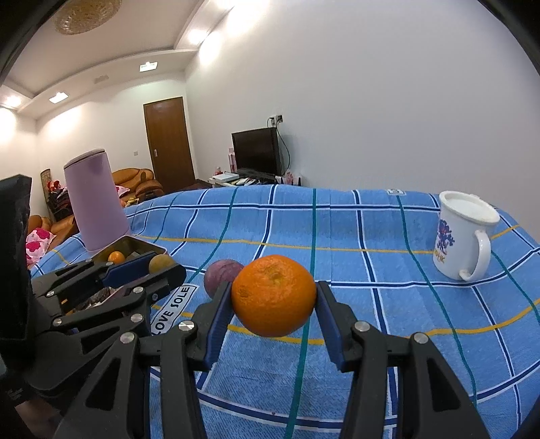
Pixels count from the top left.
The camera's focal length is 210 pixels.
Operator: How wide should I open the fingers to get around the dimpled round orange? Report lengths in centimeters.
Robot: 4.4 centimeters
Operator: What distance is the cloth at pixel (351, 238) from the camera at? Report lengths in centimeters.
Robot: 31.1 centimeters
Operator: Estimate how far the dimpled round orange at pixel (274, 293) lies from the cloth at pixel (351, 238) in the physical scene. Report lengths in centimeters.
Robot: 24.9 centimeters
Operator: In terms of depth, which comes first from the camera: the tall lilac cylindrical container or the dimpled round orange?
Robot: the dimpled round orange
